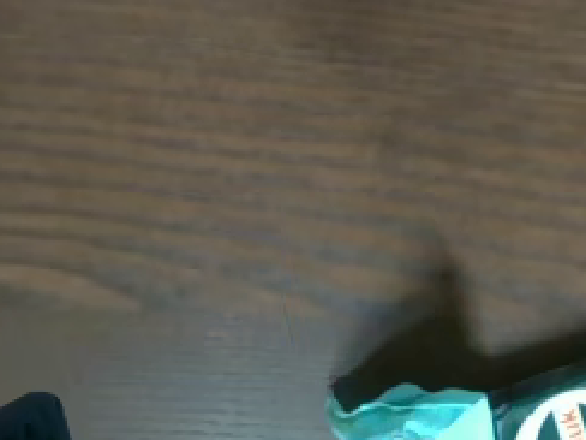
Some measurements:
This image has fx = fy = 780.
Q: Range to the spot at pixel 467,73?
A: 316 mm
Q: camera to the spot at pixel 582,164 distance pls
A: 311 mm
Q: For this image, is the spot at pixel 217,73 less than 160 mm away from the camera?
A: no
